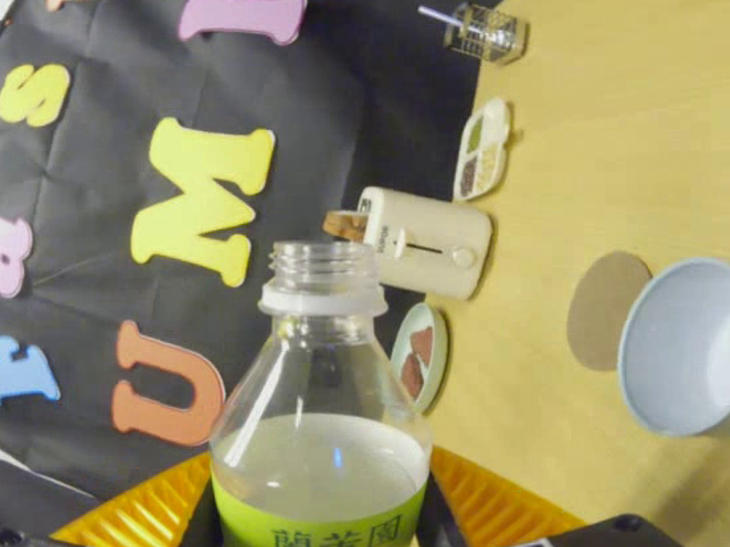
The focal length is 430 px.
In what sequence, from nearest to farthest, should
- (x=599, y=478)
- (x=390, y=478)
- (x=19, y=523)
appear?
(x=390, y=478) < (x=599, y=478) < (x=19, y=523)

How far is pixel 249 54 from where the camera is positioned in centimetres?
72.5

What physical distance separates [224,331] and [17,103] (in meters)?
0.857

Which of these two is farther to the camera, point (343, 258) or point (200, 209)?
point (200, 209)

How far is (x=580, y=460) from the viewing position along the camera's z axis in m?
0.252

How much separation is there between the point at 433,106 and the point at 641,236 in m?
0.590

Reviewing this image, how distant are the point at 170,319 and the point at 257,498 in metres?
0.801

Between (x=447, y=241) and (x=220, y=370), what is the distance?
0.574 meters

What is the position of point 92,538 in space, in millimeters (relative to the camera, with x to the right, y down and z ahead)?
(-64, 76, 68)

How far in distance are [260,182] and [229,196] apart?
68 millimetres

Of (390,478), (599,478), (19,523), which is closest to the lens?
(390,478)

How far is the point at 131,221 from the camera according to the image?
774mm

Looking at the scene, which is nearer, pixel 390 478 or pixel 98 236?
pixel 390 478

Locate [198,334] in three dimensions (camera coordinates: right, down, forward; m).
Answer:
(-0.334, 0.142, 0.806)

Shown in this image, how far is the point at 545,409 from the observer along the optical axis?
31.8cm

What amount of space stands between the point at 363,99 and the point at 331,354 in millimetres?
750

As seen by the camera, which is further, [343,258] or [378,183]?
[378,183]

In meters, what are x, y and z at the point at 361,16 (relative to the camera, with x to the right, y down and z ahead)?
(0.008, -0.596, 0.714)

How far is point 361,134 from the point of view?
755 millimetres

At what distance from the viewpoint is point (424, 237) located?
18.99 inches

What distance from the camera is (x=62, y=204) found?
753mm

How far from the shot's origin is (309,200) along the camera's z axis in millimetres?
774

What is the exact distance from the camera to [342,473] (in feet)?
0.313
